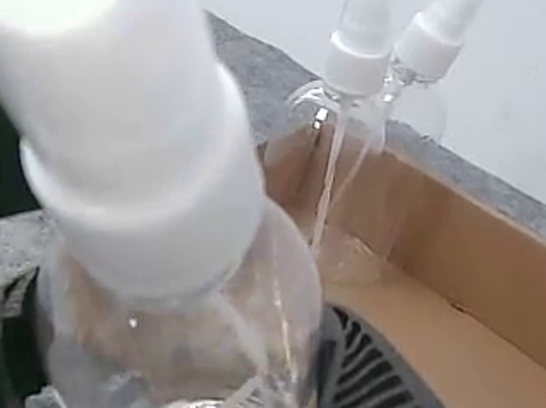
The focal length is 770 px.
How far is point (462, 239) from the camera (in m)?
0.354
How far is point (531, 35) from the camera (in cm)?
46.6
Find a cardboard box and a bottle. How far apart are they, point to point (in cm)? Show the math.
Cardboard box: pixel (510, 328), depth ≈ 34.9 cm
Bottle: pixel (335, 110), depth ≈ 29.0 cm
Gap in the image plane ≈ 13.0 cm
Depth gap = 34.9 - 29.0 = 5.9 cm
Straight-line distance = sqrt(gap in the image plane^2 + depth gap^2) = sqrt(13.0^2 + 5.9^2) = 14.3 cm
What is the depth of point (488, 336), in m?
0.355
